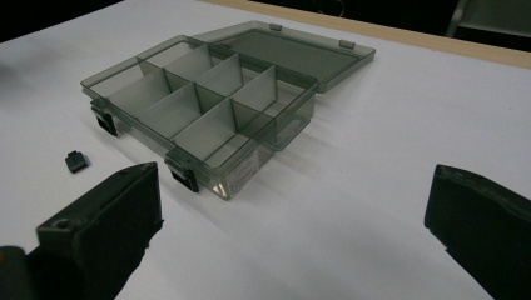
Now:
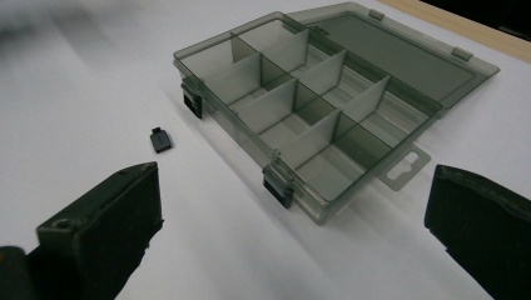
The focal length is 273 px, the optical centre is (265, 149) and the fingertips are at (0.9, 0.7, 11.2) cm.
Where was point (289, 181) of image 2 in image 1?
[186, 163]
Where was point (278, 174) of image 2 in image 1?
[176, 159]
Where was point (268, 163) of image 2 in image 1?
[166, 152]
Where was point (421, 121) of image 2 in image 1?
[299, 94]
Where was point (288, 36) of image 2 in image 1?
[190, 52]
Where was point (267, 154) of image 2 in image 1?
[165, 146]
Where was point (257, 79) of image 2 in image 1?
[166, 92]
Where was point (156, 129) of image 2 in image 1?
[72, 152]
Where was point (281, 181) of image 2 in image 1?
[179, 165]
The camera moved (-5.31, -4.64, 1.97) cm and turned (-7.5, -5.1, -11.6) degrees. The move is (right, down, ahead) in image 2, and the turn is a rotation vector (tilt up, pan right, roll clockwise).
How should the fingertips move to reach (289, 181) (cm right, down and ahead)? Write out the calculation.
Same point in image 1: (186, 163)
Lens distortion: small
Corrected for the turn = (186, 163) rotated by (7.5, 5.1, 11.6) degrees = (214, 114)
Shift in x = 214 - 289 = -75 px
Pixels from centre = 214 - 265 = -51 px
Depth = (focal length * move right - pixels from centre * move ahead) / shift = (273 * (-5.31) - (-51) * 1.97) / (-75) = (-1449.63 - (-100.47)) / (-75) = -1349.16 / (-75) = 18.0 cm
Right of the camera = (x - centre x) * depth / focal length = (289 - 265) * 18.0 / 273 = 1.6 cm
Down from the camera = (y - centre y) * depth / focal length = (181 - 149) * 18.0 / 273 = 2.1 cm
Offset = (right, down, depth) - fingertips = (1.6, 2.1, 18.0) - (0.9, 0.7, 11.2) = (0.7, 1.4, 6.8) cm
Is that point where the fingertips would close? no
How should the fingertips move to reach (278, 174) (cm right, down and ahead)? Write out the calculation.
Same point in image 1: (176, 159)
Lens distortion: small
Corrected for the turn = (176, 159) rotated by (7.5, 5.1, 11.6) degrees = (205, 108)
Shift in x = 205 - 278 = -73 px
Pixels from centre = 205 - 265 = -60 px
Depth = (focal length * move right - pixels from centre * move ahead) / shift = (273 * (-5.31) - (-60) * 1.97) / (-73) = (-1449.63 - (-118.2)) / (-73) = -1331.43 / (-73) = 18.2 cm
Right of the camera = (x - centre x) * depth / focal length = (278 - 265) * 18.2 / 273 = 0.9 cm
Down from the camera = (y - centre y) * depth / focal length = (174 - 149) * 18.2 / 273 = 1.7 cm
Offset = (right, down, depth) - fingertips = (0.9, 1.7, 18.2) - (0.9, 0.7, 11.2) = (0.0, 1.0, 7.0) cm
Is that point where the fingertips would close? no
